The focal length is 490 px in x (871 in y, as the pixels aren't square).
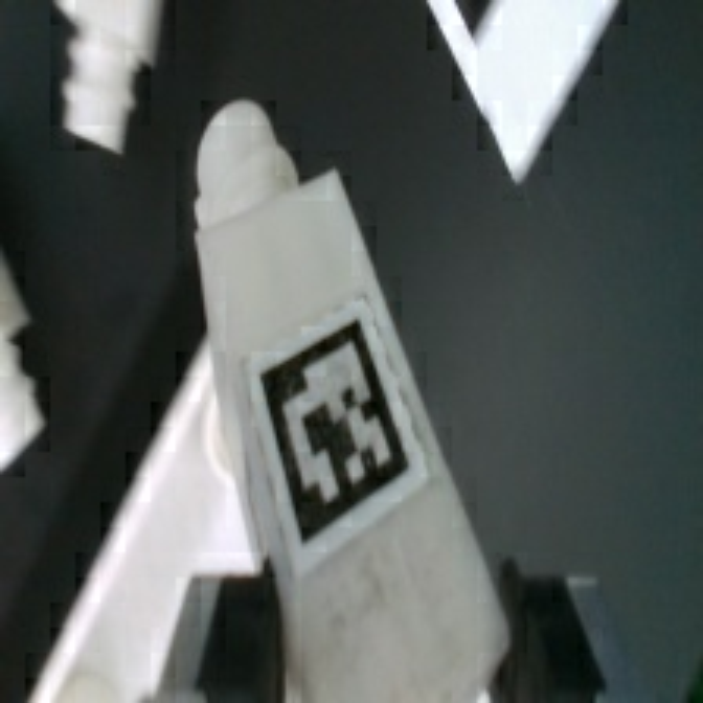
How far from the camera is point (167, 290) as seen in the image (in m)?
0.23

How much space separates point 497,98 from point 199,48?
155 mm

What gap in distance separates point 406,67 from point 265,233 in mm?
172

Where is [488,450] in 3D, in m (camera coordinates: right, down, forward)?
(0.077, 0.035, 0.291)

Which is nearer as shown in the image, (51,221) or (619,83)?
(51,221)

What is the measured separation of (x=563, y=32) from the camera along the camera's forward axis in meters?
0.28

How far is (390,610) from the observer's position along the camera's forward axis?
7.9 centimetres

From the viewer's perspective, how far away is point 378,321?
0.10 meters

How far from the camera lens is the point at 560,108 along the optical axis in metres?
0.28

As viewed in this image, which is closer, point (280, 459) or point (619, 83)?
point (280, 459)

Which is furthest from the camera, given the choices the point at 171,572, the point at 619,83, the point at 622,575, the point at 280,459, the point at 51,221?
the point at 622,575

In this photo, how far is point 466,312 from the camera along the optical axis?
0.913ft

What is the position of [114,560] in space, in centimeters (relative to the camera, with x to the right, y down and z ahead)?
(-11.4, 5.7, 23.5)

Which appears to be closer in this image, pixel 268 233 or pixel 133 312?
pixel 268 233

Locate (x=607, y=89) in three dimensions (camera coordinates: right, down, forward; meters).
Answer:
(0.146, -0.084, 0.291)

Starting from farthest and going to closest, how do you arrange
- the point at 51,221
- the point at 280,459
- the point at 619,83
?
the point at 619,83 → the point at 51,221 → the point at 280,459

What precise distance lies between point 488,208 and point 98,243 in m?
0.20

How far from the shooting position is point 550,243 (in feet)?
0.95

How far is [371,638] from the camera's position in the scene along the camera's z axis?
0.08 meters

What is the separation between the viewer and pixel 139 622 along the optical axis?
24.0cm

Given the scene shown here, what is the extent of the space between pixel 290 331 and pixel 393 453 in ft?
0.08
